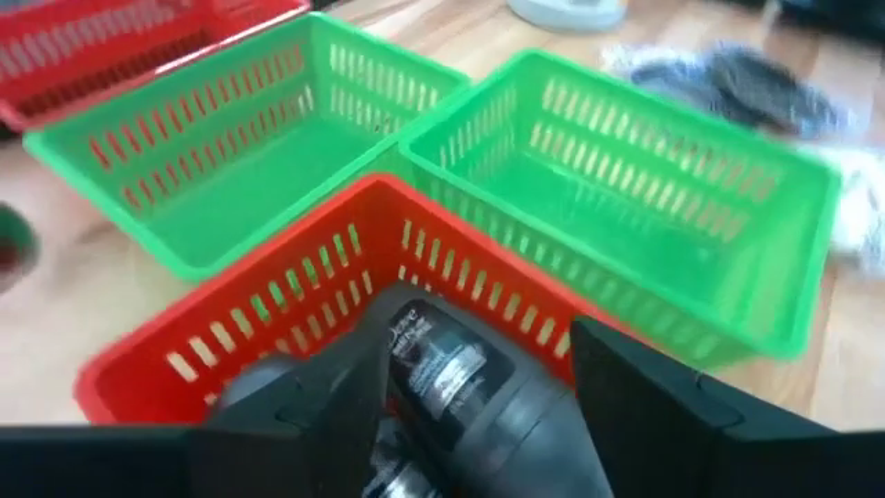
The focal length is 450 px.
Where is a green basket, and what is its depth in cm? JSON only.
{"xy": [210, 154], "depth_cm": 23.3}
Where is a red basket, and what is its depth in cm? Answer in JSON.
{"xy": [85, 47], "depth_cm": 25.9}
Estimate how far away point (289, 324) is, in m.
0.161
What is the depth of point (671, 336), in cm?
14.4
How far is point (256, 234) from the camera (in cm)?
14.5
